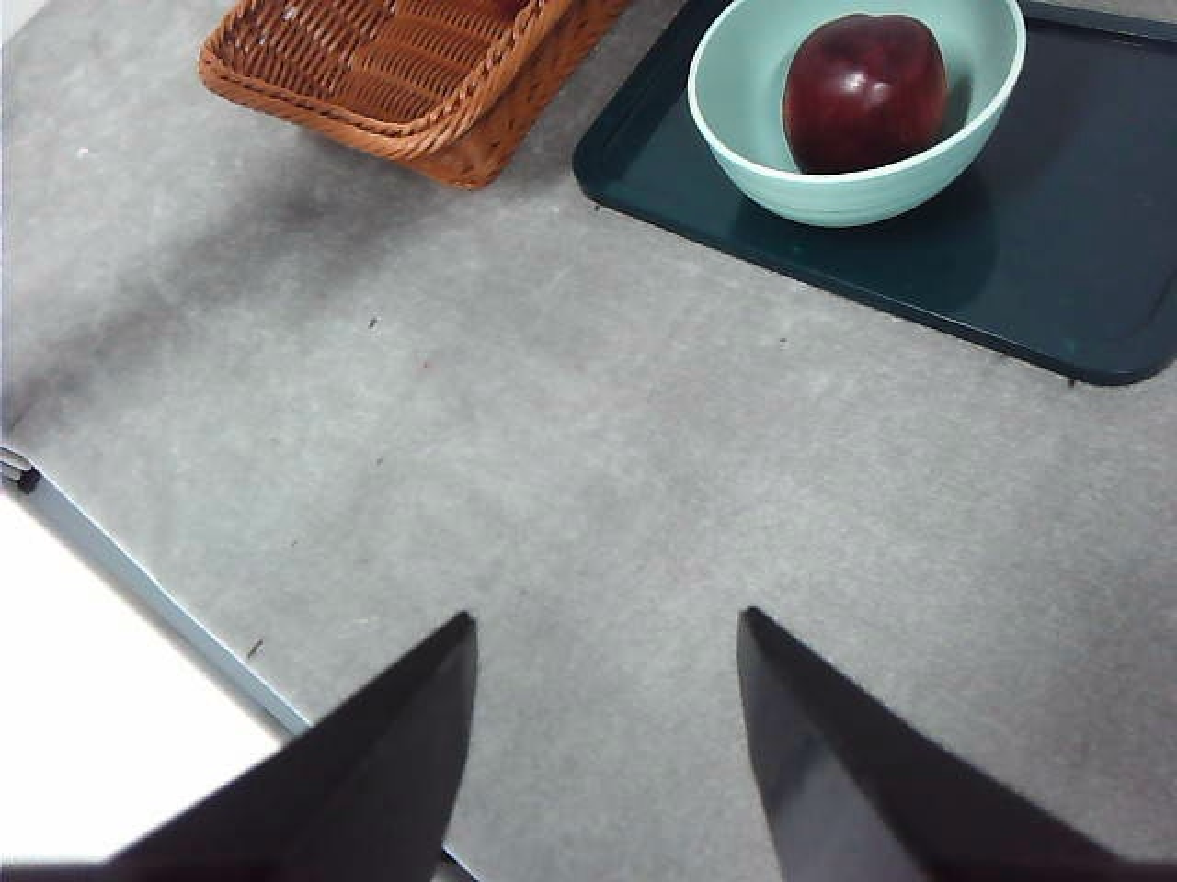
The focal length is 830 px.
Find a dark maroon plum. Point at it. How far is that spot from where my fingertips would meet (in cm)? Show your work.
Where the fingertips would meet: pixel (609, 637), depth ≈ 12.3 cm
Dark maroon plum: pixel (865, 87), depth ≈ 30.3 cm
Ahead = object depth - fingertip depth = 30.3 - 12.3 = 18.0 cm
Right of the fingertips ≈ 9.4 cm
Down from the fingertips ≈ -15.8 cm
Distance = √(ahead² + right² + down²) = √(18.0² + 9.4² + (-15.8)²) = 25.7 cm
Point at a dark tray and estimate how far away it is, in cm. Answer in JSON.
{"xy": [1069, 239], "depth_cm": 31.3}
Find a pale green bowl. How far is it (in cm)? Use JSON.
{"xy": [811, 190], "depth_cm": 29.7}
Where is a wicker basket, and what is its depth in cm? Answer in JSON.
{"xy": [396, 83], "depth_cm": 46.3}
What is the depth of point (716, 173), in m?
0.379
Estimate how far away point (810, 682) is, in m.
0.097
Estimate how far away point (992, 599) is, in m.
0.270
